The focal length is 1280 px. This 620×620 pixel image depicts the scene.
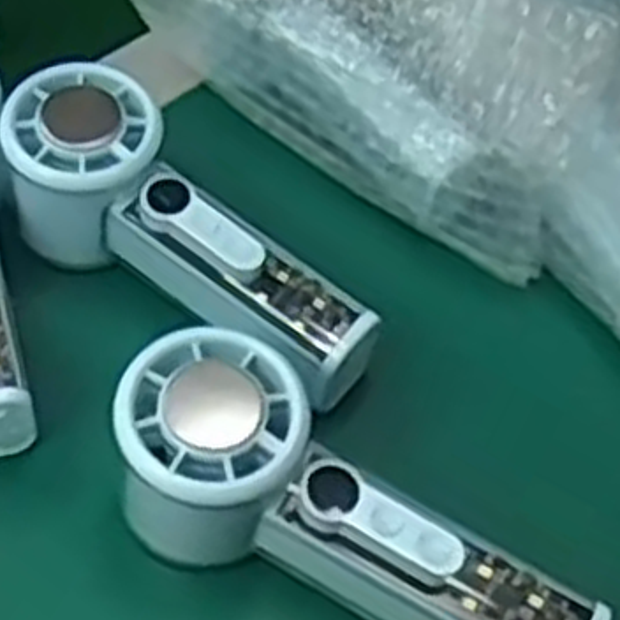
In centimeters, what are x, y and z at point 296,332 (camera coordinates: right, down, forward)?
(-0.5, 0.7, 42.7)

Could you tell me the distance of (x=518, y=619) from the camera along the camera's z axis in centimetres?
37.7

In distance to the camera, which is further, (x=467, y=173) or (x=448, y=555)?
(x=467, y=173)

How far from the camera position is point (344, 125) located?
0.49m

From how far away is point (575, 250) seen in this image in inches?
18.56

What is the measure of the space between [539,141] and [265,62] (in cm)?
11.6

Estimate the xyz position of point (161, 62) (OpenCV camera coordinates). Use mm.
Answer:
(-63, -105, 531)

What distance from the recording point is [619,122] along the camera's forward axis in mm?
437

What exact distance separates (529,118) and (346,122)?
0.247ft

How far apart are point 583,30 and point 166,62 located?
0.18 metres

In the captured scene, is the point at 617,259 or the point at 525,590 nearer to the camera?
the point at 525,590

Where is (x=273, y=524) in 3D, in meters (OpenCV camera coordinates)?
(-0.011, 0.064, 0.390)

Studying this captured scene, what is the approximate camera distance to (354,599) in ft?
1.28

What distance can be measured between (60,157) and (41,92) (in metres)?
0.03

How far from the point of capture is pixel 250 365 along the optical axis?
1.294ft

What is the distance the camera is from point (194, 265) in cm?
44.0

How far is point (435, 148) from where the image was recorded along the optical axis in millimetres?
466

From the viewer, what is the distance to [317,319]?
435 mm

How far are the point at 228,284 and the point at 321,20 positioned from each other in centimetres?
11.3

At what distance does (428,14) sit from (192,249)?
0.13m
